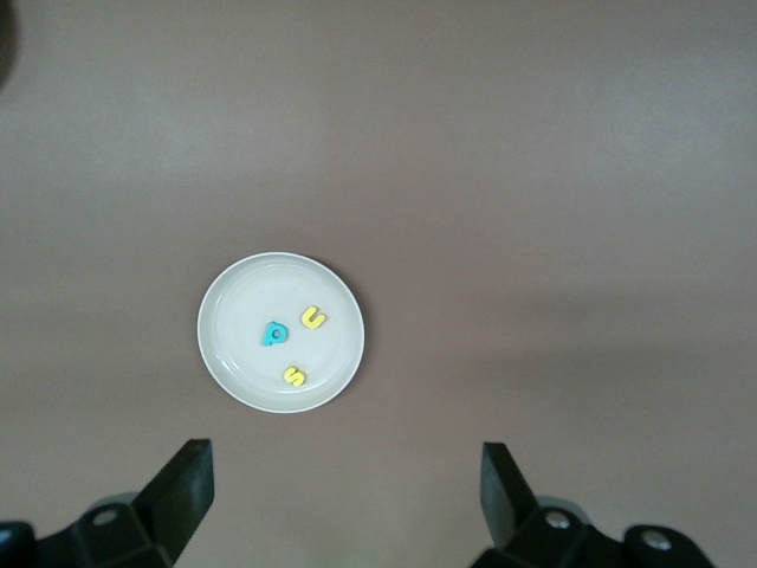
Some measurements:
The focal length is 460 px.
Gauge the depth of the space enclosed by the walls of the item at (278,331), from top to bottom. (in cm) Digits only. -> 1.8
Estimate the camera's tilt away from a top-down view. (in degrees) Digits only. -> 11
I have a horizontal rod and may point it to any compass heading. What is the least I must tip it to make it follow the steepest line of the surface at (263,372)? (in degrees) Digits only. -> 3
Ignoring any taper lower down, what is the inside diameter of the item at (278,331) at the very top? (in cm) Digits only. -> 18.8
